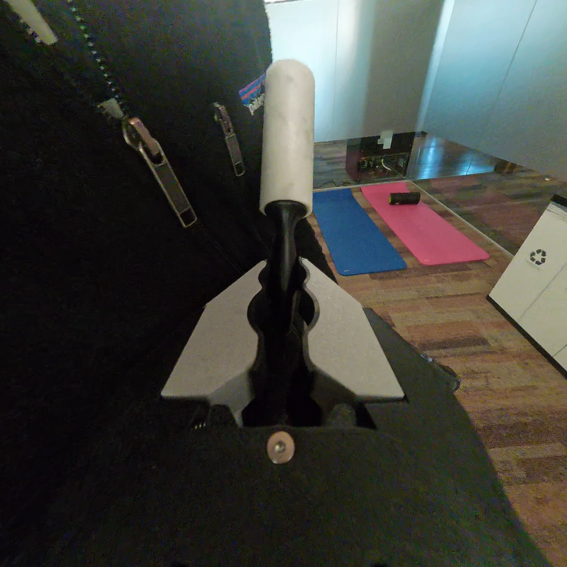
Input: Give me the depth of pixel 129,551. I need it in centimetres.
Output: 3.7
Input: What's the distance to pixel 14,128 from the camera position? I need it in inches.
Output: 3.2
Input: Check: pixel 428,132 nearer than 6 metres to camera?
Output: Yep
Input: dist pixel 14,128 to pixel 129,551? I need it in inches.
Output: 4.9
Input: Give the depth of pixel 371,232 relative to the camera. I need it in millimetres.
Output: 2543
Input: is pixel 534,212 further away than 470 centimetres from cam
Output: Nope
